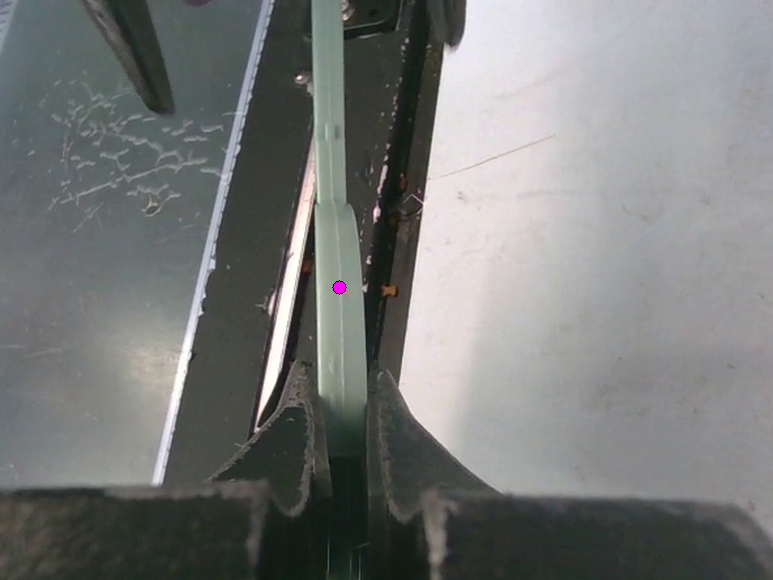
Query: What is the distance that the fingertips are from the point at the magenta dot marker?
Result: 40mm.
